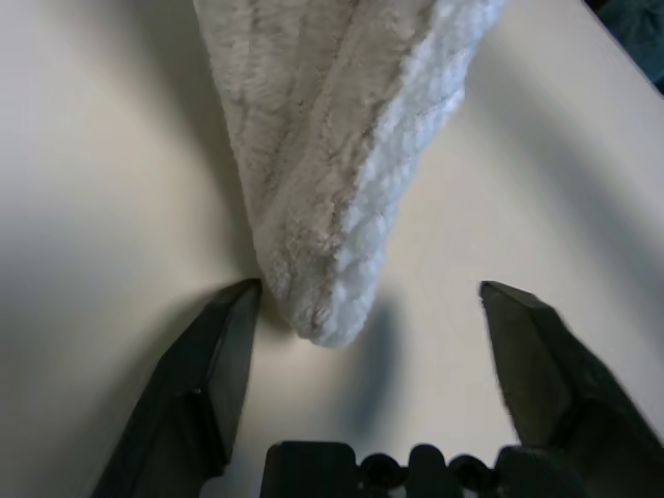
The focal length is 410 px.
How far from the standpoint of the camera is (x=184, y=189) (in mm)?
121

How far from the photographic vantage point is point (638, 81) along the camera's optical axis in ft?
1.68

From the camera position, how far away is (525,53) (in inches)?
13.65

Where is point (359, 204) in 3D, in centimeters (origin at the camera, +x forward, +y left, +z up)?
(9.8, -0.7, 1.1)

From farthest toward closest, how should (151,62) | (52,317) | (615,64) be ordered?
(615,64)
(151,62)
(52,317)

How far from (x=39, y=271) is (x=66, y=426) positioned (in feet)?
0.12

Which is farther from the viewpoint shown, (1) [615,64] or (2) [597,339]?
(1) [615,64]

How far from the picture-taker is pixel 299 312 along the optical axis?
0.11 meters

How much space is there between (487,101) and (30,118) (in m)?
0.25

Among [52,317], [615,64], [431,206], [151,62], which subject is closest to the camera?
[52,317]

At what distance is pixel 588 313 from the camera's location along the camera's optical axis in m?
0.23

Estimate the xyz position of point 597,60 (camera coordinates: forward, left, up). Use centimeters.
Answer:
(45.5, -29.7, 21.4)

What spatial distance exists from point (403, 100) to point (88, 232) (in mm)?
83

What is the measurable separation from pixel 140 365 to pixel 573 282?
9.13 inches

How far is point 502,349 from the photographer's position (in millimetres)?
106

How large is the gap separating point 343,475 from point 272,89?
91 millimetres

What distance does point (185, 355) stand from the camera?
0.270 feet

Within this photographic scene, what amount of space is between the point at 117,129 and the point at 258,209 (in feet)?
0.15

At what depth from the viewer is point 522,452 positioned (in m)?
0.06

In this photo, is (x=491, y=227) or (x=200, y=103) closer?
(x=200, y=103)

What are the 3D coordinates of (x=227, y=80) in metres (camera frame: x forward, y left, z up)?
(0.109, 0.028, 0.046)

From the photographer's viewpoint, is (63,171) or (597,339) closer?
(63,171)

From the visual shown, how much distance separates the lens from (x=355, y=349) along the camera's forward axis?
5.60 inches
